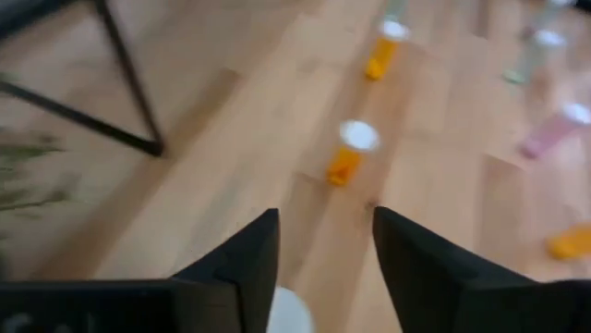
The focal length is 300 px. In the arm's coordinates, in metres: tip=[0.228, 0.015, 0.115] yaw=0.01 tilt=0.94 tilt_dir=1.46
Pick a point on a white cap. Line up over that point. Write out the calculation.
White cap: pixel (360, 137)
Where the gripper would land: (284, 292)
Gap right in the picture: about 0.046 m
Gap up in the picture: about 0.099 m
Picture right, in the arm's axes = (cos(yaw), sin(yaw)) = (cos(0.01), sin(0.01)) = (1.000, 0.010)
Picture up, in the arm's axes = (-sin(yaw), cos(yaw)) = (-0.010, 1.000)
Move = gap right * picture right + gap up * picture up = 0.046 * (1.000, 0.010) + 0.099 * (-0.010, 1.000) = (0.045, 0.099) m
Target = tip + move = (0.228, 0.015) + (0.045, 0.099) = (0.273, 0.114) m
Distance to move = sqrt(0.045^2 + 0.099^2) = 0.109 m
Already lined up (within 0.02 m)? 0.109 >= 0.02, so no
